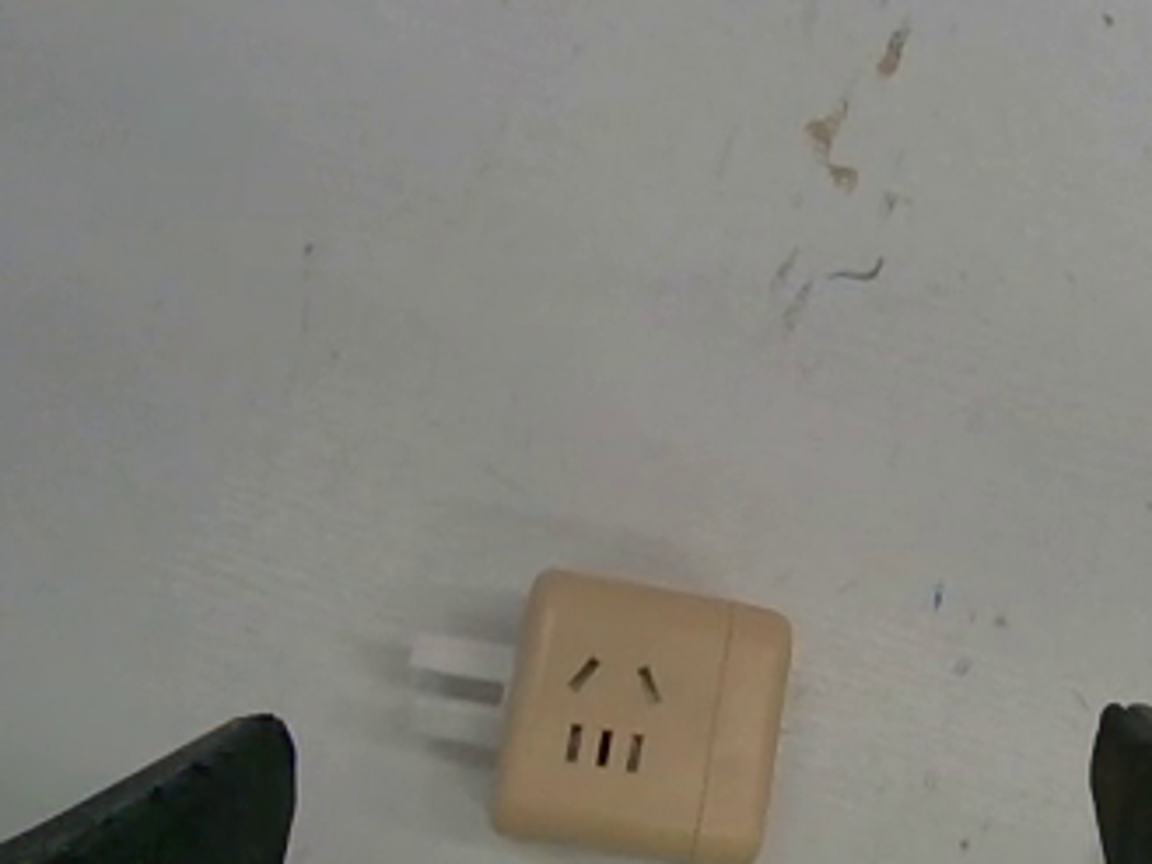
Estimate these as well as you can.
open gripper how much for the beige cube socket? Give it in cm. About 5.5 centimeters
